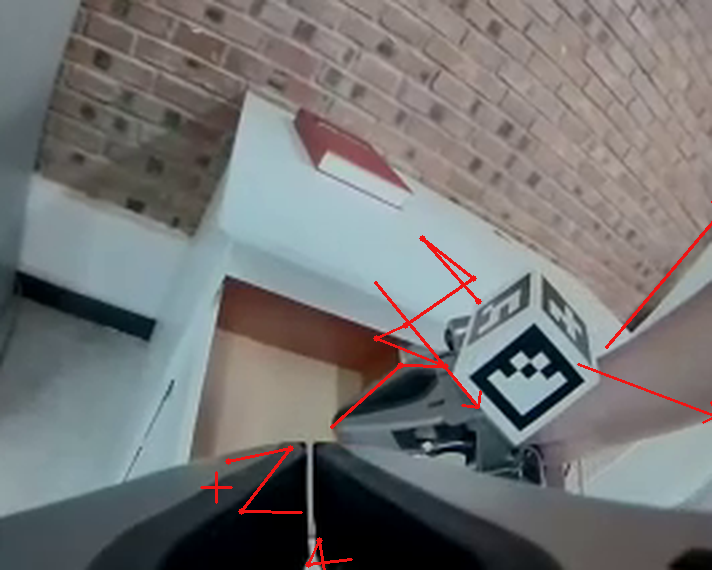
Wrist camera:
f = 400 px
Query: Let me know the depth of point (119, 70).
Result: 68.6cm
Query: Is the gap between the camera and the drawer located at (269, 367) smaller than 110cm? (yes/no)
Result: yes
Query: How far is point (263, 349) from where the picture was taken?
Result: 58.1cm
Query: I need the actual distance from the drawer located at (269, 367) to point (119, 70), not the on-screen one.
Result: 68.8cm
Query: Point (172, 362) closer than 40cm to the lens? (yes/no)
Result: no
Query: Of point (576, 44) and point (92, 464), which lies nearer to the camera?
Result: point (92, 464)
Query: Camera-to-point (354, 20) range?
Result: 74.7cm
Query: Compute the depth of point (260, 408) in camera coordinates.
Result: 52.4cm
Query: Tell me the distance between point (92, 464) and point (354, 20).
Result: 111.9cm
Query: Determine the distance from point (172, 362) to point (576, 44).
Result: 115.0cm
